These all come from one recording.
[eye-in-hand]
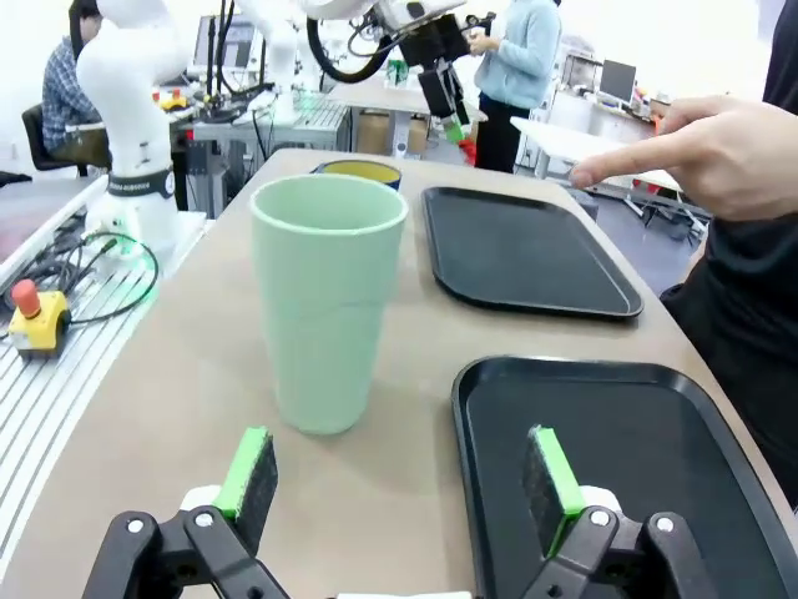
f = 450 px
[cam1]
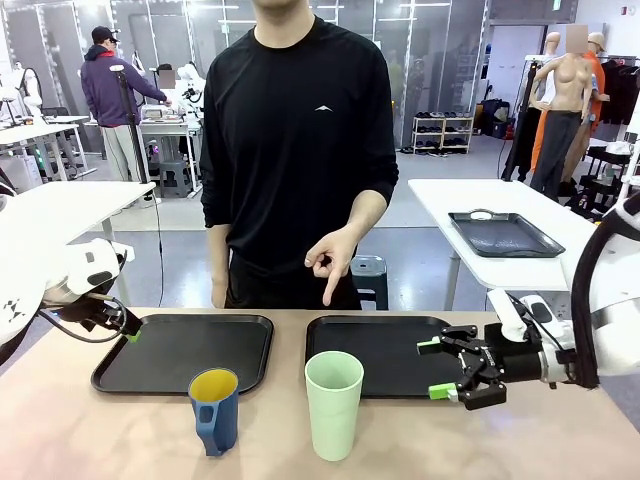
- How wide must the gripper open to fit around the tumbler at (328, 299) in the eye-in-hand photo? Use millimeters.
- approx. 71 mm
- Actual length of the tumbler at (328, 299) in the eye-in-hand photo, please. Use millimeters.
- approx. 171 mm
